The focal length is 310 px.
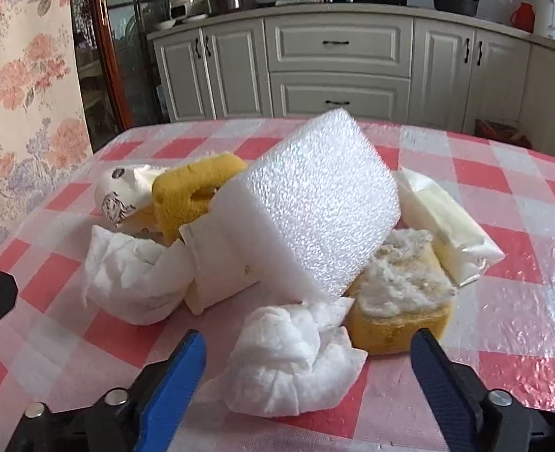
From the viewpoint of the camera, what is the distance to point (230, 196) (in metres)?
0.12

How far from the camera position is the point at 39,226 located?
0.952 ft

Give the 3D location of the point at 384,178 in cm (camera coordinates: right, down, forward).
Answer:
(4.9, -2.2, 13.7)

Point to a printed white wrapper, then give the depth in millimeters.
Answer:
(122, 192), 212 millimeters

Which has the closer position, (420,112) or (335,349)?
(335,349)

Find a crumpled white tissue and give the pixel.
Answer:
(289, 371)

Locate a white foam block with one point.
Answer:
[316,202]

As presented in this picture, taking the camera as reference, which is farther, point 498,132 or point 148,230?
point 498,132

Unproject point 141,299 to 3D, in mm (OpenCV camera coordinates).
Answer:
(-70, 36, 147)

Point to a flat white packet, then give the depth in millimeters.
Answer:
[446, 222], 174 millimeters

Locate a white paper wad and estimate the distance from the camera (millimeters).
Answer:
(132,274), 148 millimeters

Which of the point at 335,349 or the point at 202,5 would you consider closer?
the point at 335,349

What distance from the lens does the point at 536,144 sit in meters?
0.97

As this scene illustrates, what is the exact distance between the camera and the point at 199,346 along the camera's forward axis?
10.6 centimetres

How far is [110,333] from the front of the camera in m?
0.17

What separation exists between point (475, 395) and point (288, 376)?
64 mm

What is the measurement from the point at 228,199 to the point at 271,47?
163.1 cm

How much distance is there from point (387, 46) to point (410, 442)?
1.56 metres

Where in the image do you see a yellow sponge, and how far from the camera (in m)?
(399, 310), 0.124 m

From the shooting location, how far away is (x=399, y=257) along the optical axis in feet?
0.48

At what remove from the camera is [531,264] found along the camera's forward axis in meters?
0.16

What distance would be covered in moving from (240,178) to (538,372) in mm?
175

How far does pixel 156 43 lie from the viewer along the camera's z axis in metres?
1.63
